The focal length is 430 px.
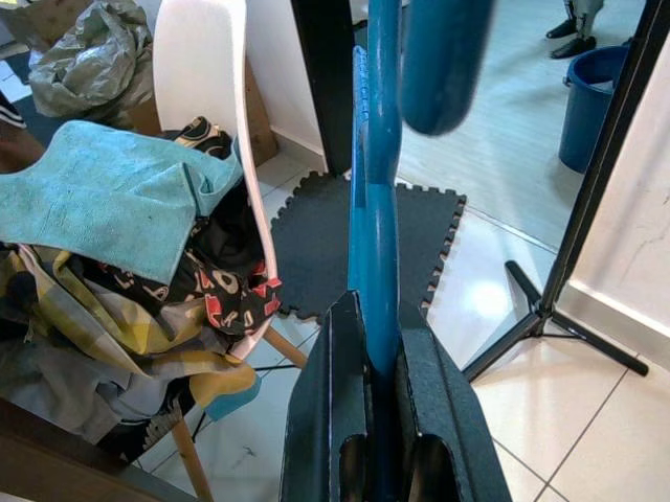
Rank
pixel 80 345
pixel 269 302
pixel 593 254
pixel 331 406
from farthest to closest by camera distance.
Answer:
1. pixel 593 254
2. pixel 269 302
3. pixel 80 345
4. pixel 331 406

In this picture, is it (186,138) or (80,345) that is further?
(186,138)

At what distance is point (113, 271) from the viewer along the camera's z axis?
18.46 inches

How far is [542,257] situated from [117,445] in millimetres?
998

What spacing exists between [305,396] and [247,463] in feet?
3.034

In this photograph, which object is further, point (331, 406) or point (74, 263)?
point (74, 263)

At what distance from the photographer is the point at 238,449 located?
2.971 ft

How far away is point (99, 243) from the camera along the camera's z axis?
45.1cm

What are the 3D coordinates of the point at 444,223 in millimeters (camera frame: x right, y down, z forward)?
(313, -70, 1196)

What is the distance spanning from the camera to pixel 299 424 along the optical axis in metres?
0.069

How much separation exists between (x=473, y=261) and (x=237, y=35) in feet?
2.796

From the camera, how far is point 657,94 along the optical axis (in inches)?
23.02

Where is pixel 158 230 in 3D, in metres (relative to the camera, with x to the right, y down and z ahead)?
(-0.194, -0.019, 0.472)

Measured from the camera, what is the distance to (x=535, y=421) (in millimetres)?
841

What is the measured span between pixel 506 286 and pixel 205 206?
805 millimetres

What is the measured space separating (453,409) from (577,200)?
2.419ft

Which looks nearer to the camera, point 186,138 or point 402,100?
point 402,100

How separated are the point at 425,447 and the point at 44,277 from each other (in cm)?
47.8

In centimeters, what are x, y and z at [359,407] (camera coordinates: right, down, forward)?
(0.4, 2.5, 6.6)

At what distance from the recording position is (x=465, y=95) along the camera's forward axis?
6.7 cm

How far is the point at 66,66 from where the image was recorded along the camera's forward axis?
1528 mm

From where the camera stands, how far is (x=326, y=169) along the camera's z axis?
1.490 m

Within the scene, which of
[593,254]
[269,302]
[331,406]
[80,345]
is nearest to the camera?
[331,406]
